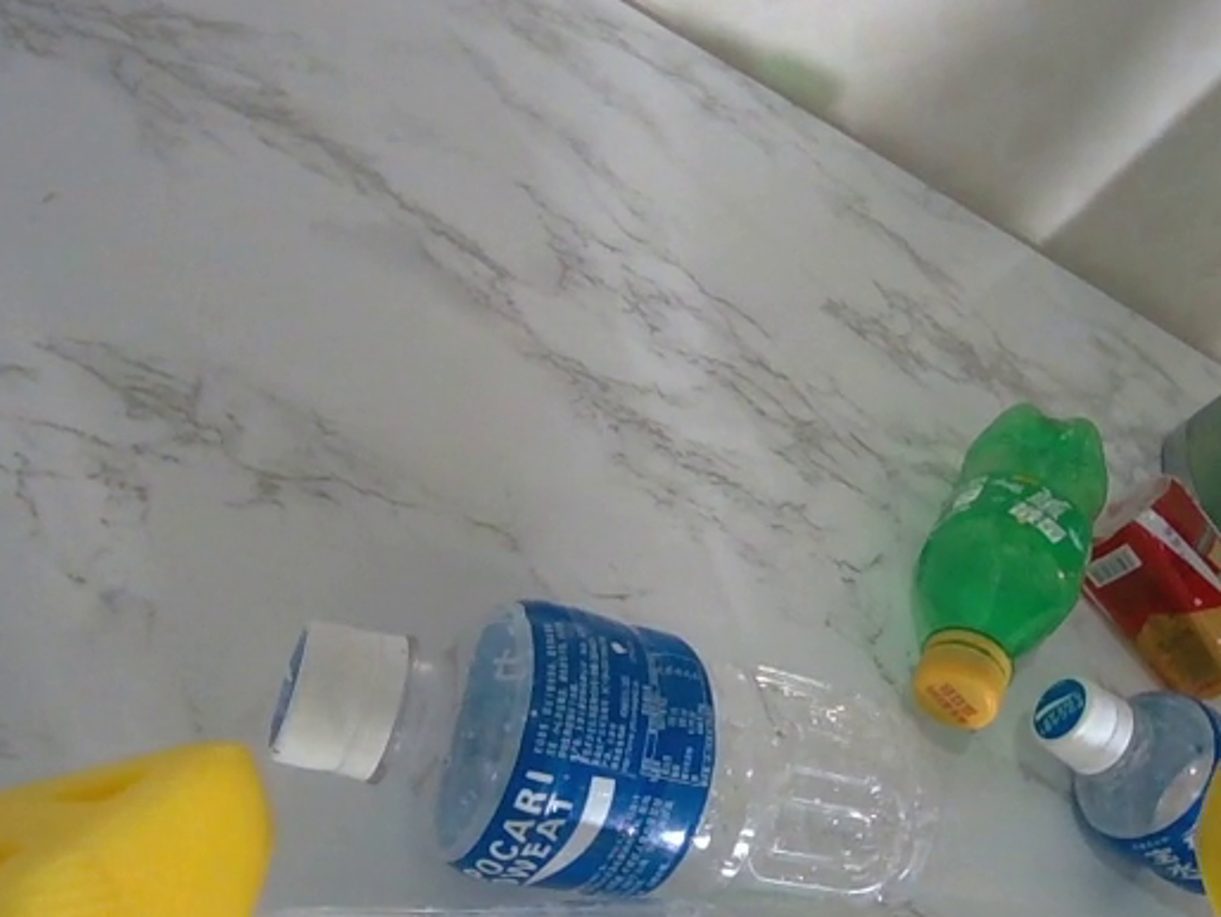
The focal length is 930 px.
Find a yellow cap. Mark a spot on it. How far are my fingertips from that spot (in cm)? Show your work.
Where the fingertips would meet: at (733, 796), depth ~ 9.5 cm
Yellow cap: at (960, 675), depth ~ 30.9 cm
Ahead = object depth - fingertip depth = 30.9 - 9.5 = 21.4 cm
Right of the fingertips ~ 7.8 cm
Down from the fingertips ~ 2.7 cm
Total distance = sqrt(ahead**2 + right**2 + down**2) = sqrt(21.4**2 + 7.8**2 + 2.7**2) = 22.9 cm
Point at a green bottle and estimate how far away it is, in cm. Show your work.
Pixel: (1008, 545)
Edge pixels: (932, 532), (1074, 599)
Size in pixels = sqrt((1074 - 932)**2 + (599 - 532)**2) = 157 px
Real size ~ 5.6 cm
Distance from the camera = focal length * real size / size in pixels = 930 * 5.6 / 157 = 33.2 cm
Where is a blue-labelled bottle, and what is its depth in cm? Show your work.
Pixel: (1141, 754)
Edge pixels: (1103, 840), (1162, 692)
Size in pixels = sqrt((1162 - 1103)**2 + (840 - 692)**2) = 159 px
Real size ~ 6.0 cm
Distance from the camera = focal length * real size / size in pixels = 930 * 6.0 / 159 = 35.1 cm
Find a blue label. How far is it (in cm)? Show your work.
Pixel: (609, 789)
Edge pixels: (565, 888), (635, 628)
Size in pixels = sqrt((635 - 565)**2 + (888 - 628)**2) = 269 px
Real size ~ 5.8 cm
Distance from the camera = focal length * real size / size in pixels = 930 * 5.8 / 269 = 20.1 cm
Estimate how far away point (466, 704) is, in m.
0.20
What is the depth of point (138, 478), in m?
0.23
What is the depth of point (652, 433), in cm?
34.0
